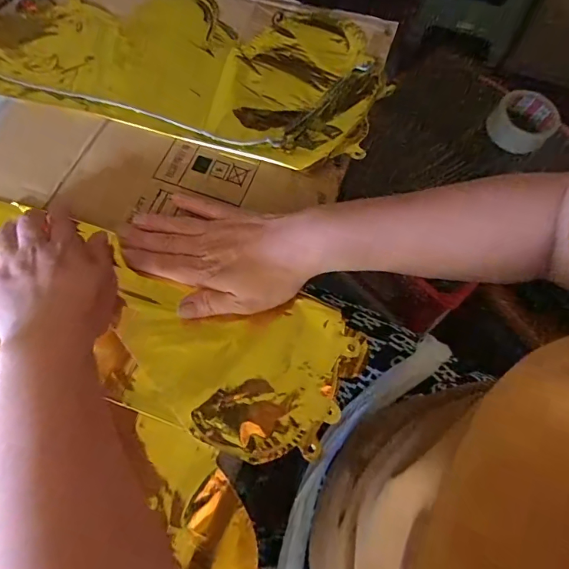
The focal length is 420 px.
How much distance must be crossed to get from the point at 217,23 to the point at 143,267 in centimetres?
33.4

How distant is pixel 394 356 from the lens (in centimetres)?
54.3

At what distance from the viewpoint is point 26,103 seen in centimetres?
41.3

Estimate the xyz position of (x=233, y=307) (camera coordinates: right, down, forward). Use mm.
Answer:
(-41, 18, 327)

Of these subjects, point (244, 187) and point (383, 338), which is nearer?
point (244, 187)

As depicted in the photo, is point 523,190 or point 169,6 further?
point 169,6

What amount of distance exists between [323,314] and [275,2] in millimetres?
413

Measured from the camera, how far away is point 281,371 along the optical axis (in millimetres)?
335

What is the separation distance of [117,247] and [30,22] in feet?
1.158

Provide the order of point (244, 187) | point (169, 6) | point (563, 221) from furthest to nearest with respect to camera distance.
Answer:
point (169, 6)
point (244, 187)
point (563, 221)

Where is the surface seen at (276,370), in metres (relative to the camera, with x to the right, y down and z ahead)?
(-0.007, 0.067, 0.334)

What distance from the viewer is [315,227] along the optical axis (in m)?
0.310

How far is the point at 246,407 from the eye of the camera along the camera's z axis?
32.0 centimetres

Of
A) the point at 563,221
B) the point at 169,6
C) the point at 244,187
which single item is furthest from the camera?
the point at 169,6

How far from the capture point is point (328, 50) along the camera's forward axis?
18.33 inches

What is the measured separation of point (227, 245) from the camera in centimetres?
33.3

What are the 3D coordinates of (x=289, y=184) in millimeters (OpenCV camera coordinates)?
(4, -96, 396)

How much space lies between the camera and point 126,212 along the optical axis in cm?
36.6

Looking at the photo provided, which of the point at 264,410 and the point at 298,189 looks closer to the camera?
the point at 264,410

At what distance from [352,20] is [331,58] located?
79mm

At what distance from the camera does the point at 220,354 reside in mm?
332

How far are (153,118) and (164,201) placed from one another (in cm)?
10.4

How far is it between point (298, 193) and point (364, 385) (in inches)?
10.28
